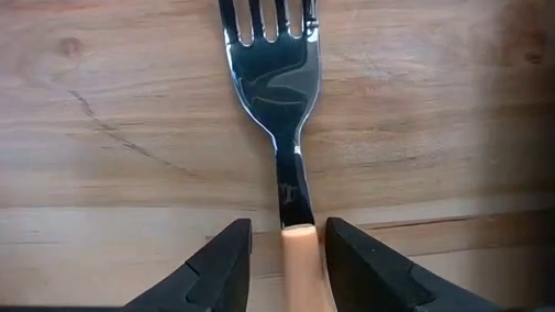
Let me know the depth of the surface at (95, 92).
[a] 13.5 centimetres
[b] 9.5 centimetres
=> [b] 9.5 centimetres
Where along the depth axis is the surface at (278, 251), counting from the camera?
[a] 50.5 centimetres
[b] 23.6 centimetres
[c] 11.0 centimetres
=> [c] 11.0 centimetres
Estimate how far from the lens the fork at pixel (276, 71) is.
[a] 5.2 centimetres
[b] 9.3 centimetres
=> [b] 9.3 centimetres
